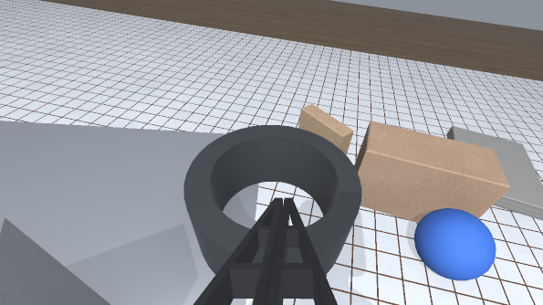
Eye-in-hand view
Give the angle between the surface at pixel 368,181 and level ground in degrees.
90
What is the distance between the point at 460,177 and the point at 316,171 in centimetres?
9
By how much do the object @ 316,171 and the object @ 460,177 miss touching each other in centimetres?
1
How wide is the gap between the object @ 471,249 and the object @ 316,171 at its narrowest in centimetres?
4
